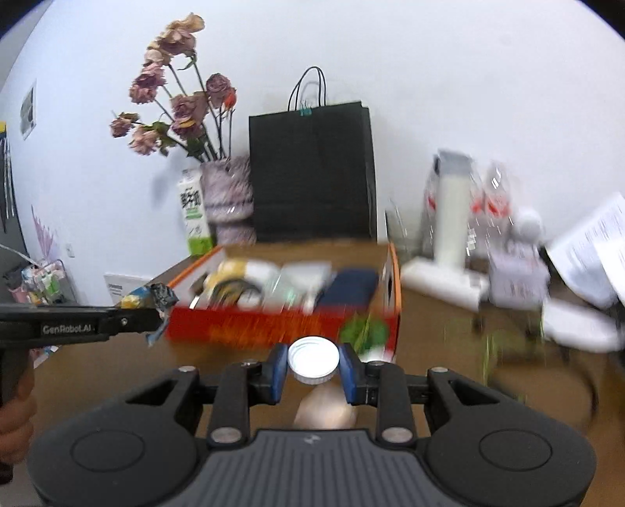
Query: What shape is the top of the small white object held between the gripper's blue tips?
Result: Round, like a disc
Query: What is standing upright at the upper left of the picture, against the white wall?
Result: It is a vase holding a bunch of dusty pink flowers.
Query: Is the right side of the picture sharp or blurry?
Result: The right side of the picture looks blurry.
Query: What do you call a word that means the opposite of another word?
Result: A word with the opposite meaning is called an antonym.
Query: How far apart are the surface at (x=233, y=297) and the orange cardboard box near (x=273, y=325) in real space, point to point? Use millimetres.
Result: Best guess: 138 millimeters.
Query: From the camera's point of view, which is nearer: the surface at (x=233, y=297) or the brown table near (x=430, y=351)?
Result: the brown table near (x=430, y=351)
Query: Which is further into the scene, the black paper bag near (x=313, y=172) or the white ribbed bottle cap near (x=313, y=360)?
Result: The black paper bag is more distant.
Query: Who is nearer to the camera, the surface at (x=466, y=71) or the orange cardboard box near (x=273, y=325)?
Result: The orange cardboard box near (x=273, y=325) is nearer the lens.
